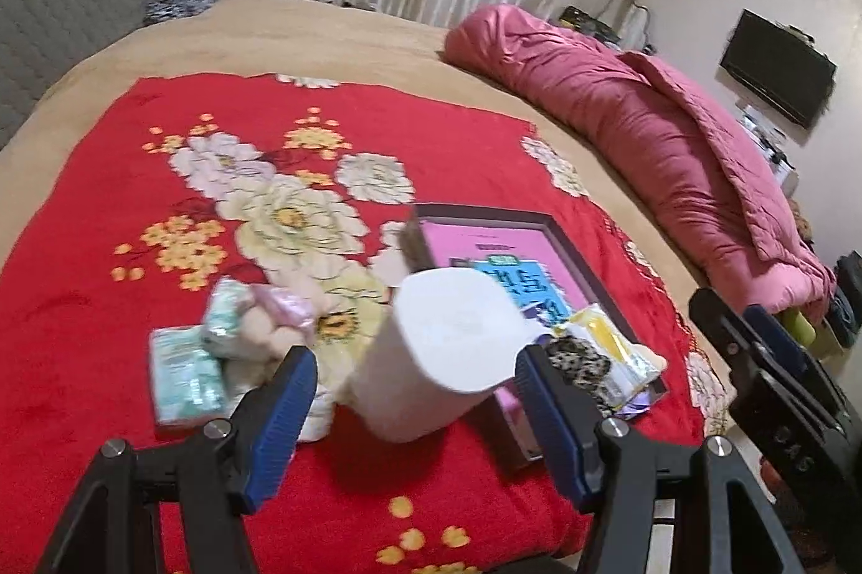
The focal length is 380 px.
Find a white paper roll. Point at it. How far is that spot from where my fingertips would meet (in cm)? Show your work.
Where the fingertips would meet: at (418, 351), depth ≈ 13.1 cm
White paper roll: at (441, 352), depth ≈ 21.0 cm
Forward = object depth - fingertip depth = 21.0 - 13.1 = 7.9 cm
Right of the fingertips ≈ 1.3 cm
Down from the fingertips ≈ 2.2 cm
Total distance = √(forward² + right² + down²) = √(7.9² + 1.3² + 2.2²) = 8.3 cm
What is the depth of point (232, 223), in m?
0.383
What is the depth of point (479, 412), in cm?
30.9
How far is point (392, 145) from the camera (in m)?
0.601
